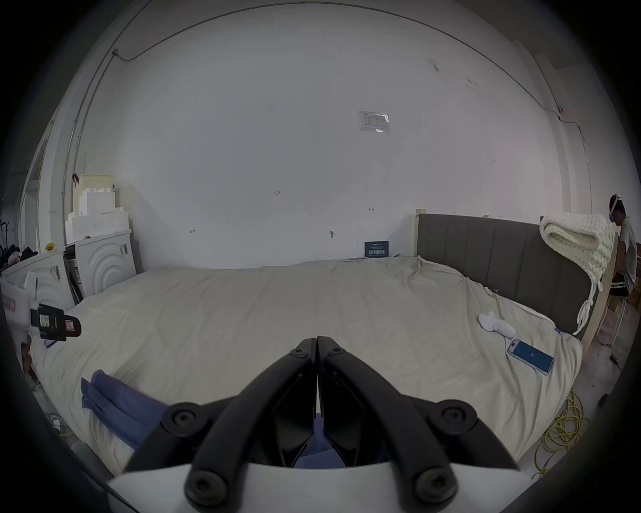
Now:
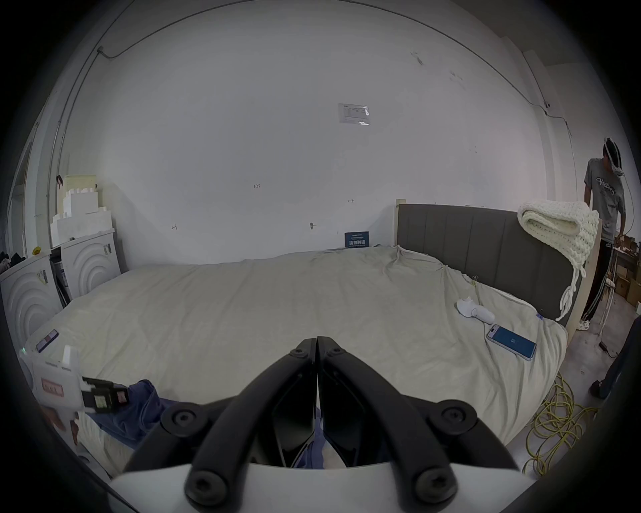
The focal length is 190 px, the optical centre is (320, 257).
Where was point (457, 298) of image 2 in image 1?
[479, 311]
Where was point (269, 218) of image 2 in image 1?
[289, 226]
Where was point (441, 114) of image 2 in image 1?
[459, 122]
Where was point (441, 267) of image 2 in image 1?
[463, 279]
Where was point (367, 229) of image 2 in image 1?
[387, 239]
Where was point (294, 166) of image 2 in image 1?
[315, 173]
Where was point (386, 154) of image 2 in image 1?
[407, 163]
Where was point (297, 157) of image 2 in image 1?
[318, 164]
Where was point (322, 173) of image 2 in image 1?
[342, 181]
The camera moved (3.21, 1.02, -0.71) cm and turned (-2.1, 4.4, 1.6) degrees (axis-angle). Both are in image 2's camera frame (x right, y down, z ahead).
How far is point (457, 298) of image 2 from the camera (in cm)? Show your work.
In image 1: (479, 311)
Lens distortion: too large to triangulate
Depth ~ 50.8 cm
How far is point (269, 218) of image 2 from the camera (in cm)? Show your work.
In image 1: (289, 226)
Lens distortion: small
Corrected for the turn = (289, 226) rotated by (2.1, -4.4, -1.6) degrees = (273, 219)
Disparity in x = 273 - 269 = 4 px, too small to triangulate
Depth ~ 116.4 cm
